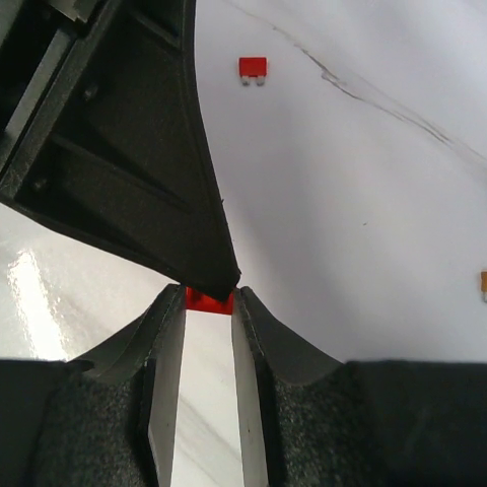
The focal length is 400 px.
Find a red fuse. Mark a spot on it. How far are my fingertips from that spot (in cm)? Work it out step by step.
Where the fingertips would meet: pixel (200, 294), depth ~ 14.9 cm
Red fuse: pixel (250, 66), depth ~ 27.1 cm
Forward = object depth - fingertip depth = 27.1 - 14.9 = 12.2 cm
Right of the fingertips ~ 2.9 cm
Down from the fingertips ~ -14.1 cm
Straight-line distance = sqrt(forward**2 + right**2 + down**2) = sqrt(12.2**2 + 2.9**2 + (-14.1)**2) = 18.9 cm
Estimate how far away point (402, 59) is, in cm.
27.3
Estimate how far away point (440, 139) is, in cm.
26.1
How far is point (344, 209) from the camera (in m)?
0.253
